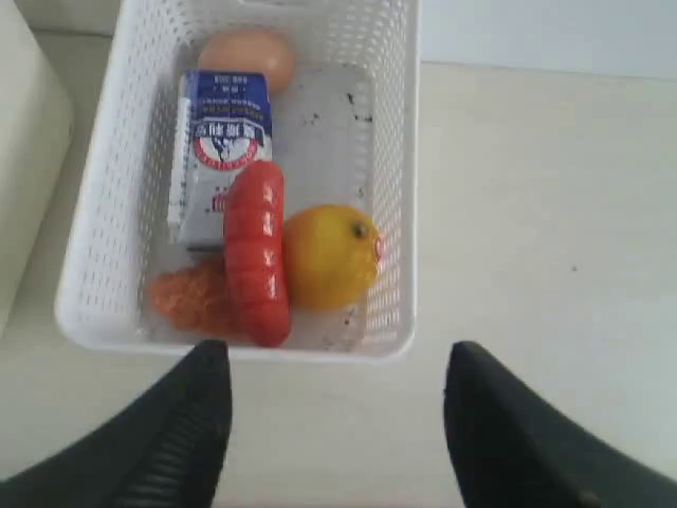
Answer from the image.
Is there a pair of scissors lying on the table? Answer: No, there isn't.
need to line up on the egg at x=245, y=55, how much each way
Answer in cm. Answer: left: 5.1 centimetres, up: 6.4 centimetres
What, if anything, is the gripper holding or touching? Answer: Nothing
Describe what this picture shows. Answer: A white plastic basket on a pale surface holds a red sausage-shaped item, a blue and white package, a yellow-orange rounded item and a few other things, with two dark gripper fingers at the bottom of the view.
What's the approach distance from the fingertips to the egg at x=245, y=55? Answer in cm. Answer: roughly 21.8 centimetres
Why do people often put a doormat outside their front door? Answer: So that visitors can wipe dirt off their shoes before coming inside.
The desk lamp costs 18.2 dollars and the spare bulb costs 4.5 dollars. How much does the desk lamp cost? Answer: The desk lamp costs 18.2 dollars.
